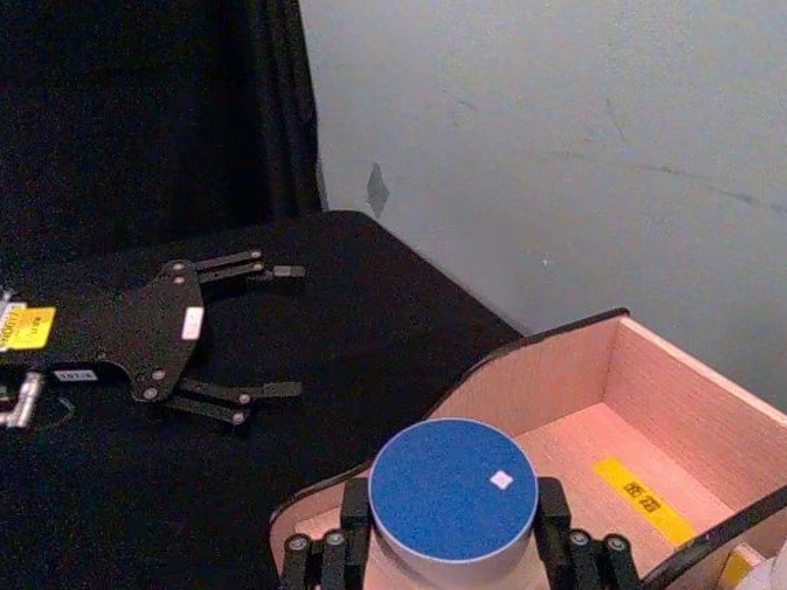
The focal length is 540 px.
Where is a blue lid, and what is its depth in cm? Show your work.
Pixel: (453, 485)
Edges: (370, 490), (537, 490)
Span in pixels = 537 - 370 = 167 px
True span ≈ 4.6 cm
Distance = focal length × true span / span in pixels = 540 × 4.6 / 167 = 14.9 cm
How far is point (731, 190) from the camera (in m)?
0.293
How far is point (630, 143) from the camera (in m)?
0.343
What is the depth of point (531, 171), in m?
0.436
